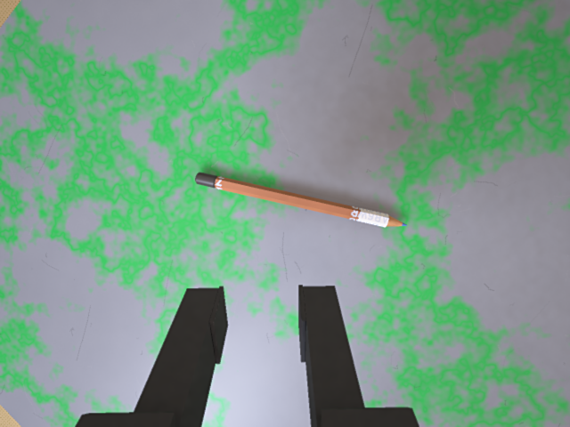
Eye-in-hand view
### what depth is the pencil located at (297, 200) at
(Unit: centimeters)
Approximately 18 centimetres.

### the spot at pixel (271, 406) further than 10 centimetres from cam
Return a boolean.
True

### Give me the range from the camera to the spot at pixel (528, 422). (Unit: centimeters)
Approximately 19 centimetres.

### What distance separates the spot at pixel (182, 212) from the camera in centimeters?
Approximately 20 centimetres.

### Determine the distance from the spot at pixel (182, 212) to the pencil located at (297, 200). (Unit: centimeters)
Approximately 8 centimetres.

### Let me check the distance from the spot at pixel (529, 285) to the spot at pixel (438, 242). (Unit: centimeters)
Approximately 6 centimetres.

### From the camera, how far is the spot at pixel (529, 285) in centimeters?
Approximately 18 centimetres.

### Give the depth of the spot at pixel (325, 71) relative to the camera. (Unit: centimeters)
Approximately 18 centimetres.

